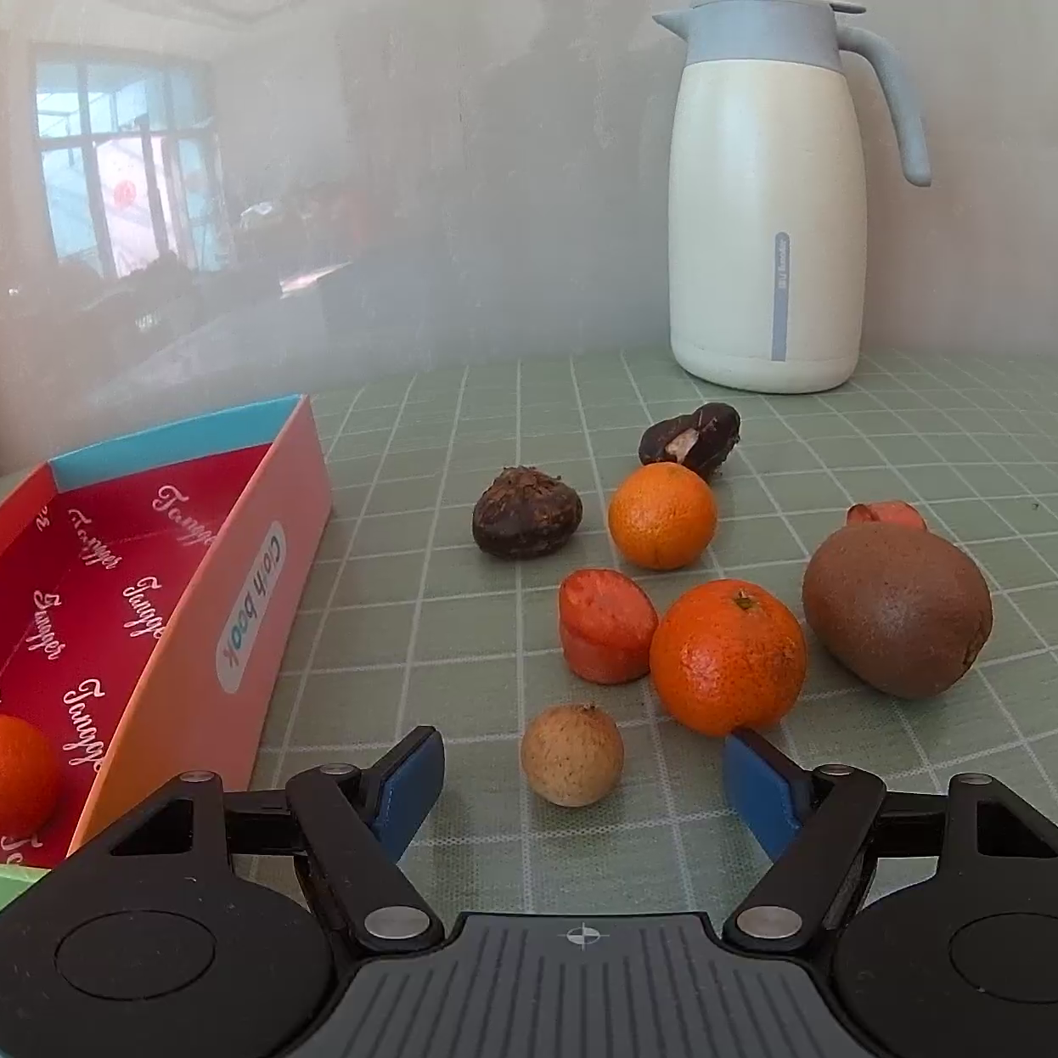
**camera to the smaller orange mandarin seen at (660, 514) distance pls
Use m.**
0.21 meters or so.

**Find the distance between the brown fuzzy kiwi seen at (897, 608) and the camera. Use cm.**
It's 15 centimeters away.

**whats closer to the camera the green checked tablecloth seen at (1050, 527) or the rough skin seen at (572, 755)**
The rough skin, by the look of it.

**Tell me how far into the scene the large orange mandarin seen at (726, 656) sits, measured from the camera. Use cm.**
It's 14 centimeters away.

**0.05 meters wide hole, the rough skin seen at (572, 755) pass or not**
yes

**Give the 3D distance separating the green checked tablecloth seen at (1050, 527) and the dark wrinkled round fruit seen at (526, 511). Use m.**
It comes to 0.23 meters.

